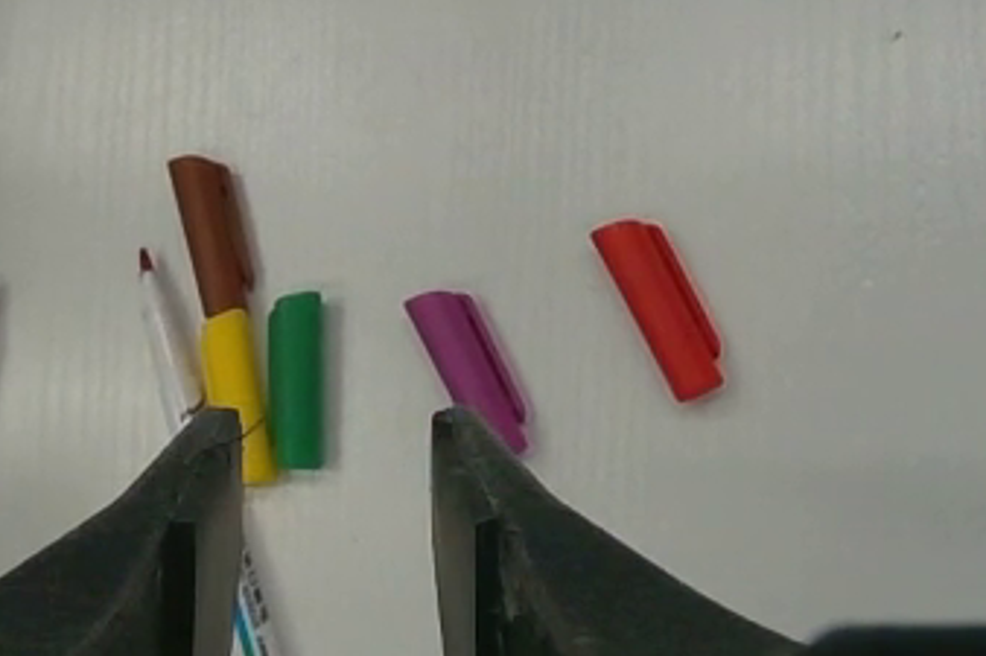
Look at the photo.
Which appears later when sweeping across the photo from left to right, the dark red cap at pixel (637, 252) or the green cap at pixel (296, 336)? the dark red cap
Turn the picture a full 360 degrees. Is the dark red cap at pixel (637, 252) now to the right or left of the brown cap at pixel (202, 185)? right
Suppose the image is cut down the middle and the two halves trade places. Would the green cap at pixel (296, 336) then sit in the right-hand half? yes
